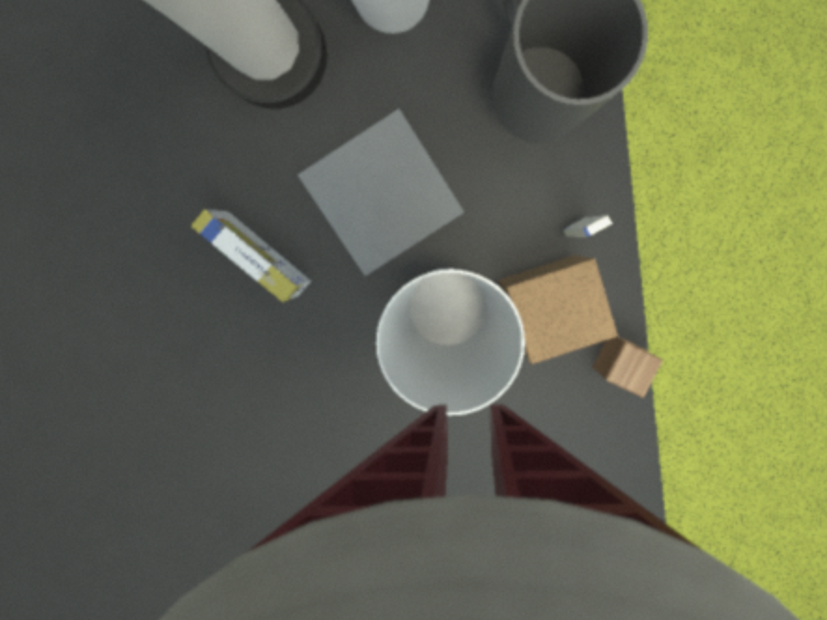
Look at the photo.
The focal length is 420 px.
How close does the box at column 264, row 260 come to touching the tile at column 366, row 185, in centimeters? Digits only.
4.2

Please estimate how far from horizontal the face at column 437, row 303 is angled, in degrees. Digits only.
0

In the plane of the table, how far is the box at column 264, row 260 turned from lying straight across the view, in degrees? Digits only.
40

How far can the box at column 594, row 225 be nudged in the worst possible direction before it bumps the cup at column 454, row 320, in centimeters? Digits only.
8.2

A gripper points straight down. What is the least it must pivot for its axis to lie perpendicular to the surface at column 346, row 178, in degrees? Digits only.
0

